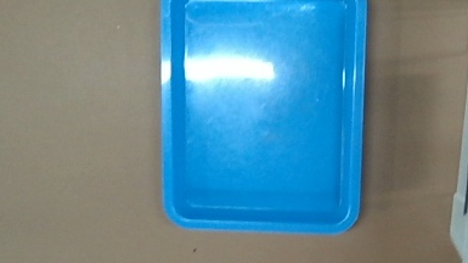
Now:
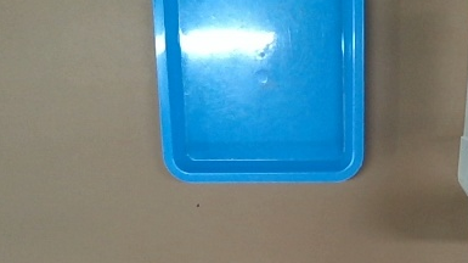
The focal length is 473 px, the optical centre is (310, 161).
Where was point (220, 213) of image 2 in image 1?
[216, 259]
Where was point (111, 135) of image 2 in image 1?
[112, 178]
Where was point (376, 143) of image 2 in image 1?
[371, 197]
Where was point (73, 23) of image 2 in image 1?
[82, 69]
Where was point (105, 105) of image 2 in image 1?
[108, 149]
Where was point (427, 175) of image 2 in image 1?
[419, 230]
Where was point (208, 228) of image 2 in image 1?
out of view
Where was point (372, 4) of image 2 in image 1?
[372, 65]
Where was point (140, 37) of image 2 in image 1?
[147, 85]
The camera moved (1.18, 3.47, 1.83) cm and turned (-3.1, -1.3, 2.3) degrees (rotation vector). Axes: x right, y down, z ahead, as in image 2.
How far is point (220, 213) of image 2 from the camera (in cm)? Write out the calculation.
Same point in image 1: (216, 259)
Lens distortion: small
With the camera's turn undone = (216, 259) rotated by (3.1, 1.3, -2.3) degrees = (231, 236)
Parallax in y = 236 - 213 = 23 px
Pixels from centre = 236 - 161 = 75 px
Depth = (focal length * move down - pixels from centre * move ahead) / parallax = (473 * 3.47 - 75 * 1.83) / 23 = (1641.31 - 137.25) / 23 = 1504.06 / 23 = 65.4 cm
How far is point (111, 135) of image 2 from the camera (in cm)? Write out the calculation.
Same point in image 1: (112, 178)
Lens distortion: small
With the camera's turn undone = (112, 178) rotated by (3.1, 1.3, -2.3) degrees = (125, 160)
Parallax in y = 160 - 135 = 25 px
Pixels from centre = 160 - 161 = -1 px
Depth = (focal length * move down - pixels from centre * move ahead) / parallax = (473 * 3.47 - (-1) * 1.83) / 25 = (1641.31 - (-1.83)) / 25 = 1643.14 / 25 = 65.7 cm
